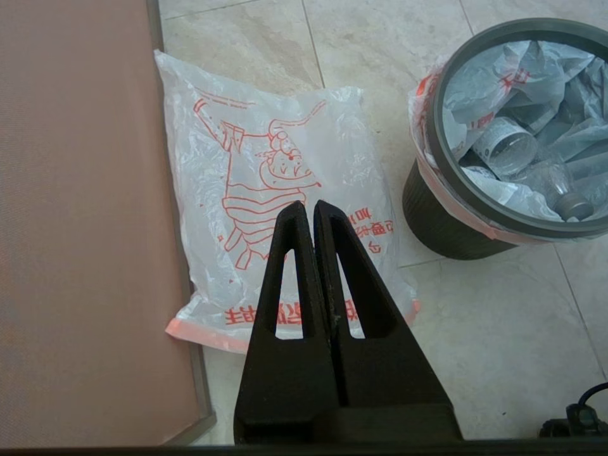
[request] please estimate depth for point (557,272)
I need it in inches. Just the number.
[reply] 28.3
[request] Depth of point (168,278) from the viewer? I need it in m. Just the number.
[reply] 0.554
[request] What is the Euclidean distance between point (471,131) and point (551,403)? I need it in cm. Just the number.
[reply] 44.6
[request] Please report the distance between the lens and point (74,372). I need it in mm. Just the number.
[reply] 344
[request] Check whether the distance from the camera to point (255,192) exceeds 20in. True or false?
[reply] true
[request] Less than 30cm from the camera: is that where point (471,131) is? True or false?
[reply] false
